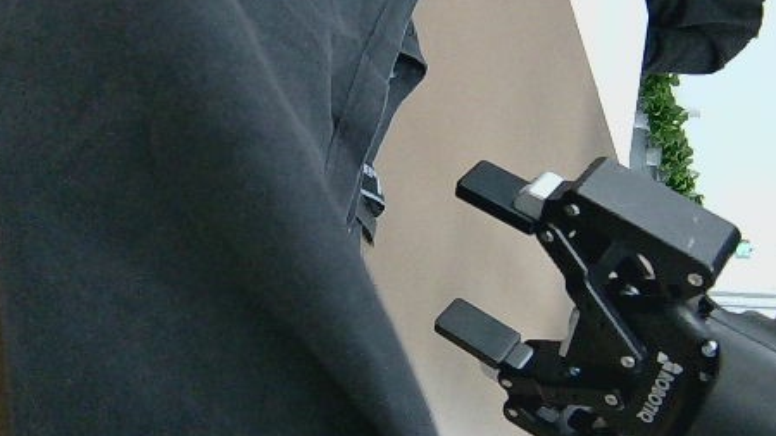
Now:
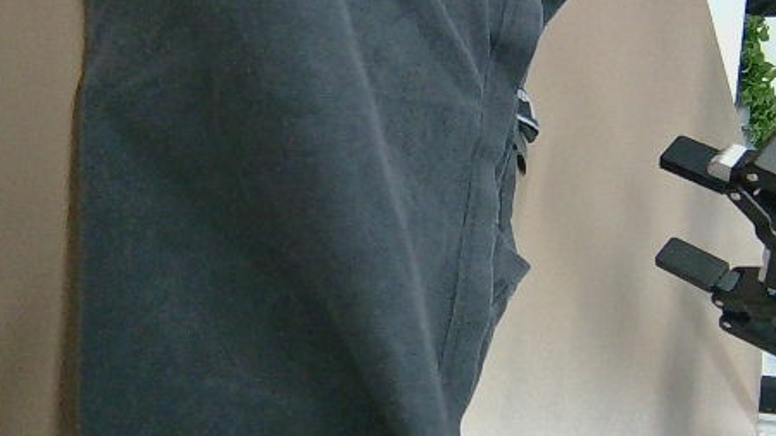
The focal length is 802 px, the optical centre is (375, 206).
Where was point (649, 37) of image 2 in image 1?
[521, 103]
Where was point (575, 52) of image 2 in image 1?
[434, 126]
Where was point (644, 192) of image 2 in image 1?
[511, 254]
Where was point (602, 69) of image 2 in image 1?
[466, 140]
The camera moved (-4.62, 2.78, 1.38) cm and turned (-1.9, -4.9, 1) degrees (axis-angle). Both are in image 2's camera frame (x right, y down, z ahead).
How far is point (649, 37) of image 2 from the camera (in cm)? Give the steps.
Same point in image 1: (521, 103)
Lens distortion: small
Corrected for the turn = (521, 103) rotated by (1.9, 4.9, -1) degrees = (592, 70)
Shift in x = 592 - 649 = -57 px
Pixels from centre = 592 - 375 = 217 px
Depth = (focal length * move right - pixels from centre * move ahead) / shift = (802 * (-4.62) - 217 * 1.38) / (-57) = (-3705.24 - 299.46) / (-57) = -4004.7 / (-57) = 70.3 cm
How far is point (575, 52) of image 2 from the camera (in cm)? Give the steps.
Same point in image 1: (434, 126)
Lens distortion: small
Corrected for the turn = (434, 126) rotated by (1.9, 4.9, -1) degrees = (502, 96)
Shift in x = 502 - 575 = -73 px
Pixels from centre = 502 - 375 = 127 px
Depth = (focal length * move right - pixels from centre * move ahead) / shift = (802 * (-4.62) - 127 * 1.38) / (-73) = (-3705.24 - 175.26) / (-73) = -3880.5 / (-73) = 53.2 cm
